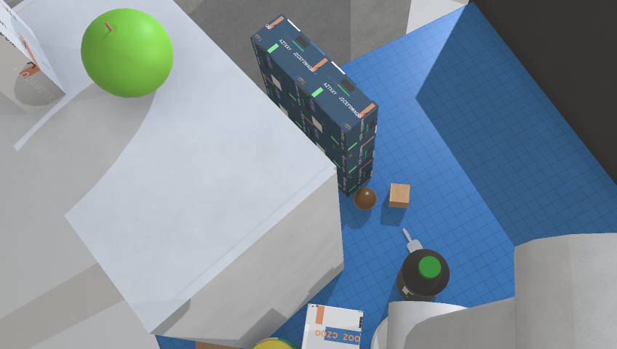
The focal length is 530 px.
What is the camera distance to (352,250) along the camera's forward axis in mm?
903

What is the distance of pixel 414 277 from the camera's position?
0.759 metres

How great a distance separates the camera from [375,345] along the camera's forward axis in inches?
32.06

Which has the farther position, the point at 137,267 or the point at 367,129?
the point at 367,129

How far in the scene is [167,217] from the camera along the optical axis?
444 millimetres

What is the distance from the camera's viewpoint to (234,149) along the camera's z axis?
1.511 feet

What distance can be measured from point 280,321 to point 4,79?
0.541 meters

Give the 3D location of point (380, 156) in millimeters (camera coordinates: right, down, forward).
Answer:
(130, -32, 957)

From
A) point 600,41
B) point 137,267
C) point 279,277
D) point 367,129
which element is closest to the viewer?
point 137,267

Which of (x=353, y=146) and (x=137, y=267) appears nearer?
(x=137, y=267)

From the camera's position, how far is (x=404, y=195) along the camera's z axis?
895mm

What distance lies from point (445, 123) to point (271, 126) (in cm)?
58.0

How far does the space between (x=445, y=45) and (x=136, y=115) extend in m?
0.717

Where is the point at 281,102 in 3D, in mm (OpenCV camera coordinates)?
(-44, -116, 848)

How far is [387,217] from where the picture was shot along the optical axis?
0.918m

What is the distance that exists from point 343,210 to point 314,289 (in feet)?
0.524

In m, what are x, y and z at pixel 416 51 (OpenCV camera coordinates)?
(0.210, -0.239, 1.025)

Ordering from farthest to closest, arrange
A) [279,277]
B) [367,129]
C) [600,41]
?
[600,41] > [367,129] > [279,277]

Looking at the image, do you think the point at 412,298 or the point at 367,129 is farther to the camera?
the point at 412,298

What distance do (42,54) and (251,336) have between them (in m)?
0.452

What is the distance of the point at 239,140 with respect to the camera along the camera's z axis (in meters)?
0.463

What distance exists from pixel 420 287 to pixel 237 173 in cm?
41.2

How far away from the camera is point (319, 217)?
0.517 meters
